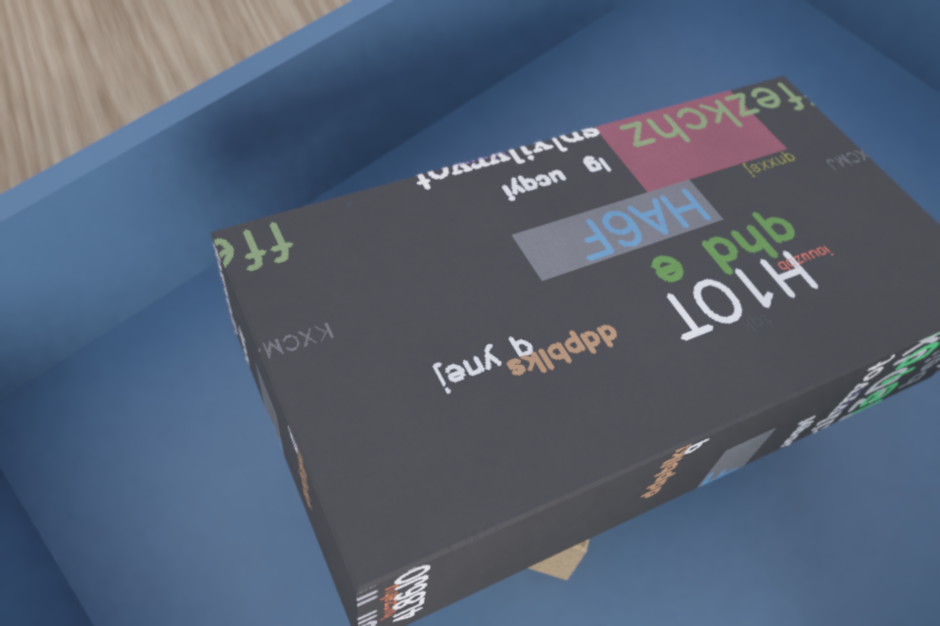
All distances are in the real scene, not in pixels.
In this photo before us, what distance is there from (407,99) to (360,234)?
0.448 ft

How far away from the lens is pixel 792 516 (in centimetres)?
26.3

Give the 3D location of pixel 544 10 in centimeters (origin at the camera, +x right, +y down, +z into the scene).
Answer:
(3.1, -12.5, 33.4)

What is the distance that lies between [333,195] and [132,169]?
0.292 ft

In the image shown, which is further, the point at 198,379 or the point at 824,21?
the point at 824,21

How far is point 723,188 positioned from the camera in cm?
21.5

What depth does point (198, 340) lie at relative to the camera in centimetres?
29.0

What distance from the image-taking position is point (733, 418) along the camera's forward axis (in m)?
0.173

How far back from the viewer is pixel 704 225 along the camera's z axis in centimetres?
20.6

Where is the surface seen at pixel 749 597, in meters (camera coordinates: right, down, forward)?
(0.087, 0.088, 0.251)

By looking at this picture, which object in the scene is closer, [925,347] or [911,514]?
[925,347]

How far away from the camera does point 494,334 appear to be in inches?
7.08

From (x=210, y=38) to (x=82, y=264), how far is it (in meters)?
0.150

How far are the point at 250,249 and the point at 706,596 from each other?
0.173 meters

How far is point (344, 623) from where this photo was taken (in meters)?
0.246

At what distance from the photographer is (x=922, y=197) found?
32.3 cm
